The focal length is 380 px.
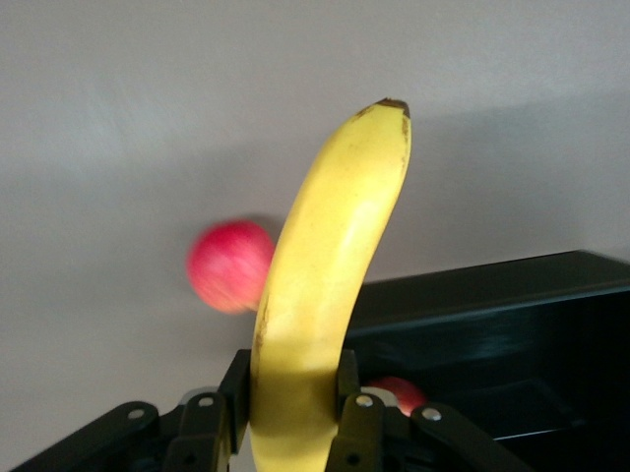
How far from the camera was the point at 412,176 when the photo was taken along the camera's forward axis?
14.01 inches

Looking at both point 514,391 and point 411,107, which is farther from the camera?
point 514,391

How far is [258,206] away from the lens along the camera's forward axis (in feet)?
1.172

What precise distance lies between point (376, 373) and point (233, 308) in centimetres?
18.3

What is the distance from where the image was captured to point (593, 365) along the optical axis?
15.97 inches

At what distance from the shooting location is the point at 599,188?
1.203ft

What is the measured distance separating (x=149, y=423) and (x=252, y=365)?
0.043 meters

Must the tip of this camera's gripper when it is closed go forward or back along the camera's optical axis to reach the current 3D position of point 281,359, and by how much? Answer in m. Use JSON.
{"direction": "back", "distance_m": 0.030}

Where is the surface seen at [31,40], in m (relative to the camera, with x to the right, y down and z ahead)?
(-0.235, -0.163, 0.310)

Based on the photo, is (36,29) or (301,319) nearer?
(301,319)

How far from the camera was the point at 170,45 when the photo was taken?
0.316 metres

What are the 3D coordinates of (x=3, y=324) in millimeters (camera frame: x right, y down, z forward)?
(-316, 84, 380)

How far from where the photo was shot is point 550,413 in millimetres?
433

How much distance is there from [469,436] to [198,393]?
0.081 metres

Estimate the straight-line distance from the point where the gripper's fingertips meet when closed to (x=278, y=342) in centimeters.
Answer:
4.0

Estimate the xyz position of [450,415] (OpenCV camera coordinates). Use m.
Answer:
(0.038, 0.050, 0.108)

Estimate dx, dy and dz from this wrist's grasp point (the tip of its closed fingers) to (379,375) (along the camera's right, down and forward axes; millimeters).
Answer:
(76, 83, 246)

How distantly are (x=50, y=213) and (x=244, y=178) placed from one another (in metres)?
0.184

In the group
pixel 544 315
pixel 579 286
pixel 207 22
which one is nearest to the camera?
pixel 579 286

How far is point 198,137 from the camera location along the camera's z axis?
1.107 feet

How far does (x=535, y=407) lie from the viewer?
43.1cm

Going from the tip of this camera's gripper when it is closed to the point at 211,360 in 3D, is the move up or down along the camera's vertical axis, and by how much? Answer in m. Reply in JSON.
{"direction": "down", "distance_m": 0.065}

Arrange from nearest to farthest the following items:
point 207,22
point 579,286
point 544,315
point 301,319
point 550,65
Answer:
point 301,319, point 579,286, point 207,22, point 550,65, point 544,315

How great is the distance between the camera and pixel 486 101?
340 mm

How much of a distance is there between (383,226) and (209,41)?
26.7cm

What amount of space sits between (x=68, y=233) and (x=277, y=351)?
31.7 cm

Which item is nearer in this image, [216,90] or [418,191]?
[216,90]
